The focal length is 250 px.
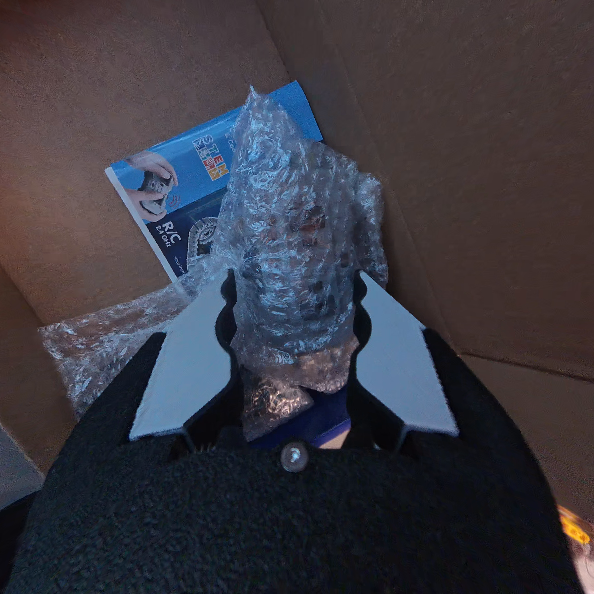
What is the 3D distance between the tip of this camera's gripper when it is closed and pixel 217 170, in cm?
8.3

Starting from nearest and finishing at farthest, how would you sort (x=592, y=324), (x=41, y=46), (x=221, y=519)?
(x=221, y=519)
(x=592, y=324)
(x=41, y=46)

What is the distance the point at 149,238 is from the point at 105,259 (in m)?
0.035

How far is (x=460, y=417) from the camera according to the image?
0.063 metres

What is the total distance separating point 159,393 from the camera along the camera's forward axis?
69mm

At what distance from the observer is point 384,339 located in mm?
87

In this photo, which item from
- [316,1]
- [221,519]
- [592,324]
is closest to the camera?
[221,519]

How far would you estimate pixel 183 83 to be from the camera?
158mm

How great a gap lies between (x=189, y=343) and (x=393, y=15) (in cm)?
13.6

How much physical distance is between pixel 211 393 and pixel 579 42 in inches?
4.93

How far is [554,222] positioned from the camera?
3.11 inches

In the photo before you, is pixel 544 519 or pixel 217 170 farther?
pixel 217 170

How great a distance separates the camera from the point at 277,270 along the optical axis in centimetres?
13.1

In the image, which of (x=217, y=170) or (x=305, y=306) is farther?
(x=217, y=170)

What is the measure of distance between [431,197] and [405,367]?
0.081m

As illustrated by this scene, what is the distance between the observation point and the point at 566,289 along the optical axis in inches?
3.35

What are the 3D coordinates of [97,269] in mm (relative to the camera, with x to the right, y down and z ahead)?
(-132, -18, 166)

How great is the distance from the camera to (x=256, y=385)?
0.149 meters

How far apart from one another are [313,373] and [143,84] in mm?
206

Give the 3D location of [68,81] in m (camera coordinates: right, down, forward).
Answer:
(-0.137, -0.130, 0.150)

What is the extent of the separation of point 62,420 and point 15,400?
0.99 inches

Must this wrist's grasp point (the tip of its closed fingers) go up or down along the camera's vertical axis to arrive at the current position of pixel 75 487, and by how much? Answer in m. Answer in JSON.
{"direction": "down", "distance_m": 0.053}

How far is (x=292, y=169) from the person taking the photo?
0.128m

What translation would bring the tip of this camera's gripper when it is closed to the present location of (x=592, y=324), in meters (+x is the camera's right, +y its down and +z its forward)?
(0.099, 0.024, -0.069)

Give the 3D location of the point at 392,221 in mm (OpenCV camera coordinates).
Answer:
(55, -44, 144)

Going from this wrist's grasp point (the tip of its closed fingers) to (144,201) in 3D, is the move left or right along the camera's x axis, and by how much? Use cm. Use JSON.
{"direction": "left", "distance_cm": 9.5}

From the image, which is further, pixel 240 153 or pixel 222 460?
pixel 240 153
